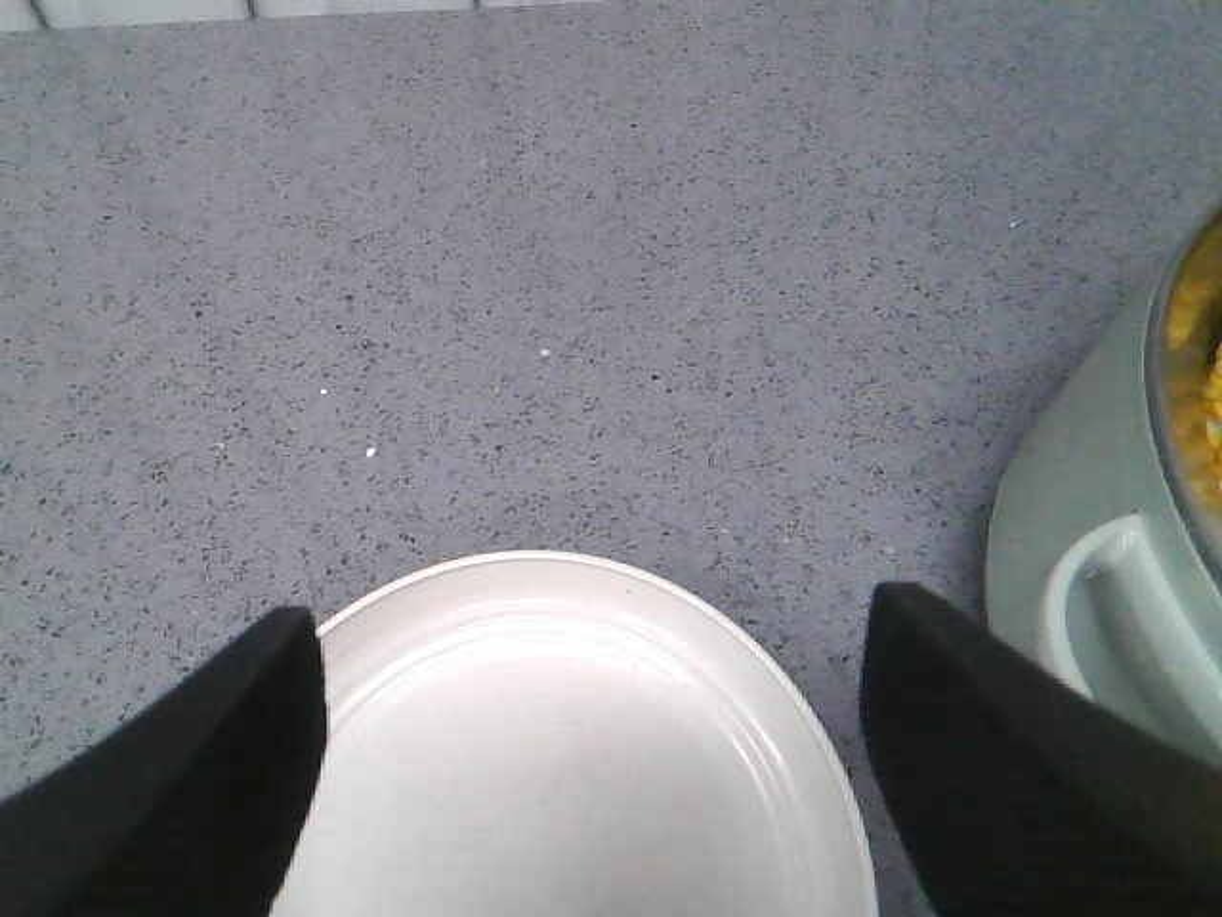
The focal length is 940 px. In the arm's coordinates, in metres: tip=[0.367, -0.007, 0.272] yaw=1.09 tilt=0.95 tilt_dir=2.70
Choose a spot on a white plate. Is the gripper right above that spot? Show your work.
White plate: pixel (566, 744)
Where the gripper would land: (600, 875)
Offset right in the picture ≈ -0.011 m
Offset up in the picture ≈ 0.038 m
Picture right, in the arm's axes = (cos(yaw), sin(yaw)) = (cos(1.09), sin(1.09)) = (0.462, 0.887)
Picture up, in the arm's axes = (-sin(yaw), cos(yaw)) = (-0.887, 0.462)
Move = offset right · picture right + offset up · picture up = -0.011 · (0.462, 0.887) + 0.038 · (-0.887, 0.462) = (-0.039, 0.008) m
Goal = tip + move = (0.367, -0.007) + (-0.039, 0.008) = (0.328, 0.001) m
Distance to move = √((-0.039)² + 0.008²) = 0.040 m
Lined up (within 0.02 m)? 0.040 ≥ 0.02, so no
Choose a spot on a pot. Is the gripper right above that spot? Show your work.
Pot: pixel (1104, 530)
Where the gripper would land: (600, 875)
Offset right in the picture ≈ 0.118 m
Offset up in the picture ≈ 0.058 m
Picture right, in the arm's axes = (cos(yaw), sin(yaw)) = (cos(1.09), sin(1.09)) = (0.462, 0.887)
Picture up, in the arm's axes = (-sin(yaw), cos(yaw)) = (-0.887, 0.462)
Move = offset right · picture right + offset up · picture up = 0.118 · (0.462, 0.887) + 0.058 · (-0.887, 0.462) = (0.003, 0.131) m
Goal = tip + move = (0.367, -0.007) + (0.003, 0.131) = (0.370, 0.124) m
Distance to move = √(0.003² + 0.131²) = 0.131 m
Lined up (within 0.02 m)? 0.131 ≥ 0.02, so no
